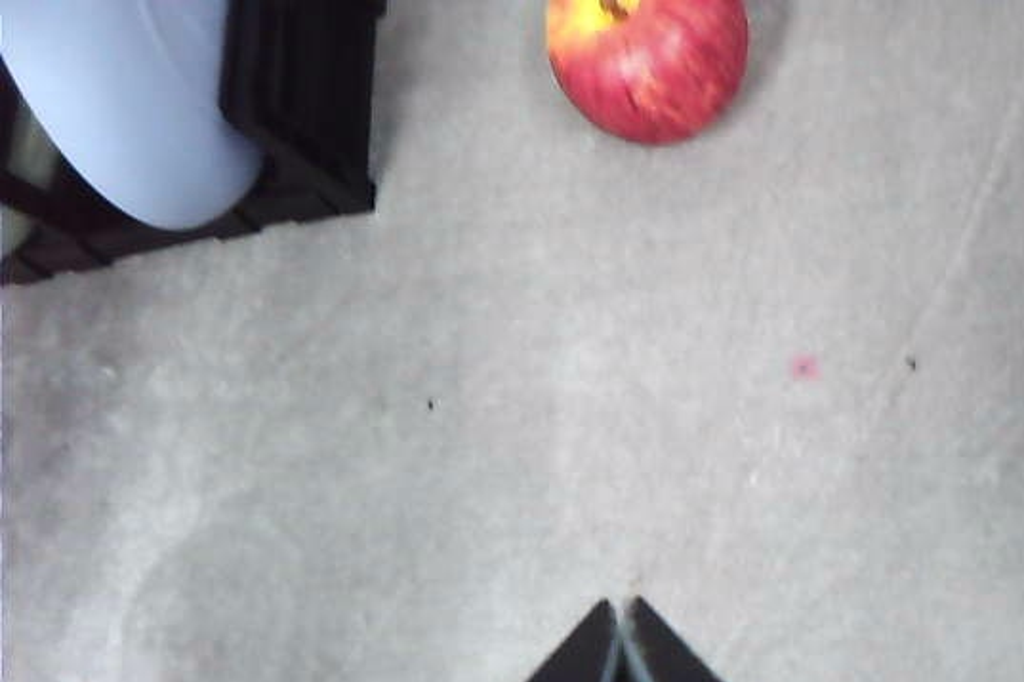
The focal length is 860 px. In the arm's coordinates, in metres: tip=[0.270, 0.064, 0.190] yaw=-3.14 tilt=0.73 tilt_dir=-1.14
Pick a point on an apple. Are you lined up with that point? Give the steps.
Apple: pixel (651, 67)
Where the gripper would land, going straight down: (803, 668)
Error right in the picture ~ -0.034 m
Error up in the picture ~ 0.202 m
Picture right, in the arm's axes = (cos(yaw), sin(yaw)) = (cos(-3.14), sin(-3.14)) = (-1.000, -0.002)
Picture up, in the arm's axes = (-sin(yaw), cos(yaw)) = (0.002, -1.000)
Move = error right * picture right + error up * picture up = -0.034 * (-1.000, -0.002) + 0.202 * (0.002, -1.000) = (0.034, -0.202) m
New position = tip + move = (0.270, 0.064) + (0.034, -0.202) = (0.304, -0.138) m
Distance to move = sqrt(0.034**2 + (-0.202)**2) = 0.205 m
Lined up (within 0.02 m)? 0.205 >= 0.02, so no
